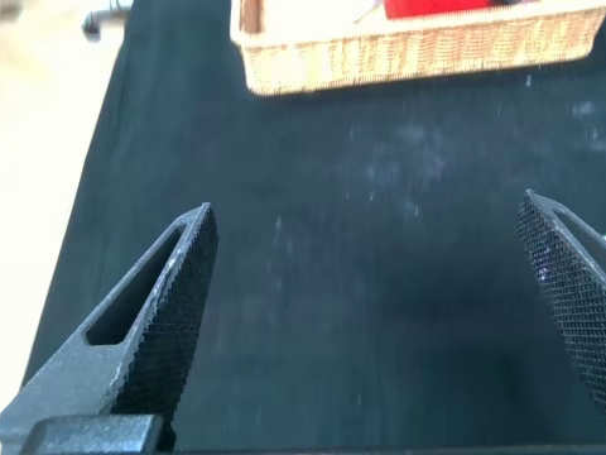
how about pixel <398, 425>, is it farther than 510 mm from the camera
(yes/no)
No.
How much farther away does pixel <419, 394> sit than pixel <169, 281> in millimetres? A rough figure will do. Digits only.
193
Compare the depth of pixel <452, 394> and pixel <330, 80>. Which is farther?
pixel <330, 80>
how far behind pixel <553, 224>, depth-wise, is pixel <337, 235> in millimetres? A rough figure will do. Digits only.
262
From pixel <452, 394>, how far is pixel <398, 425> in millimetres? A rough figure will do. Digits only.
44
